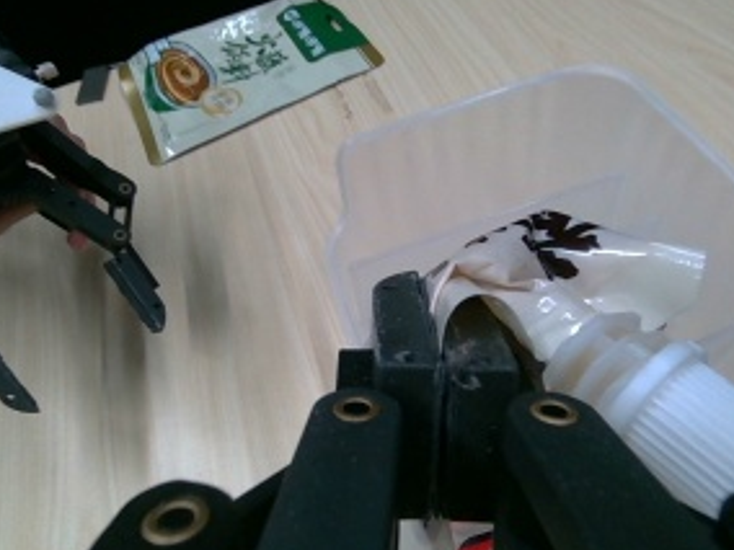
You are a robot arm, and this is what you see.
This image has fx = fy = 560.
distance from camera to the white screw cap @ (x=696, y=424) (inches)	3.2
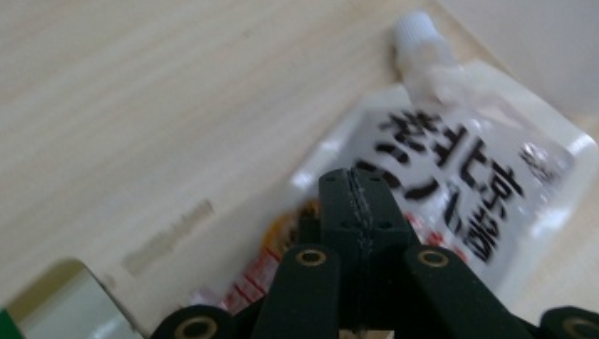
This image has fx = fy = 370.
distance from camera to the spot at pixel (x=583, y=136) (inches)	5.7
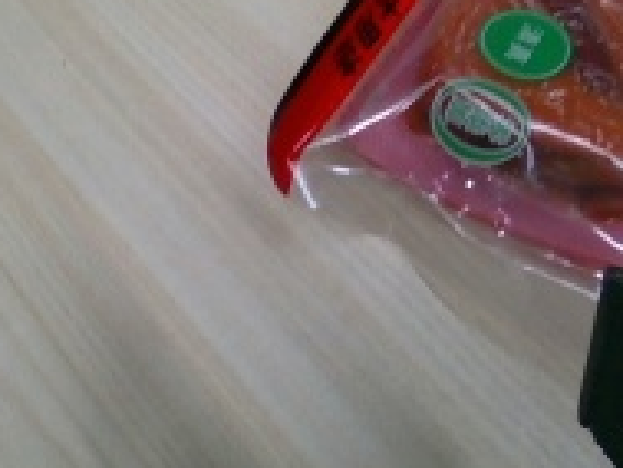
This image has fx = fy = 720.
distance from camera to the spot at pixel (x=14, y=298) (inches)	5.4
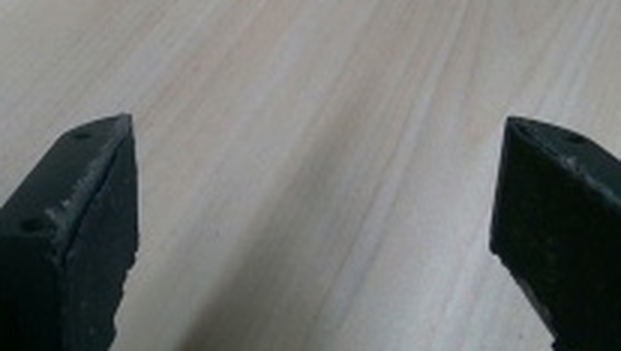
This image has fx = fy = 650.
distance from camera to the spot at pixel (x=268, y=295) (inches)	5.4
